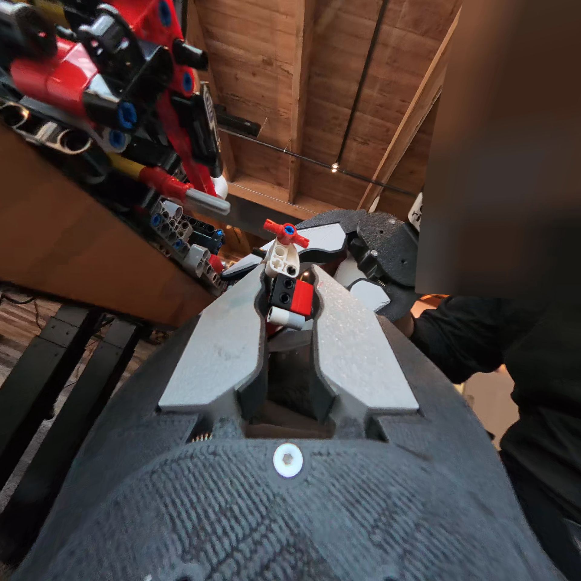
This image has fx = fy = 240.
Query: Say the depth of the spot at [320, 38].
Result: 231.8 cm
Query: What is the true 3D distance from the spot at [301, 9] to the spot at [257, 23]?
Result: 64.6 cm
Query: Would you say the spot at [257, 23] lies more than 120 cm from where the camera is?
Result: yes
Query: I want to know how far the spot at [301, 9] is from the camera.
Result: 197.0 cm
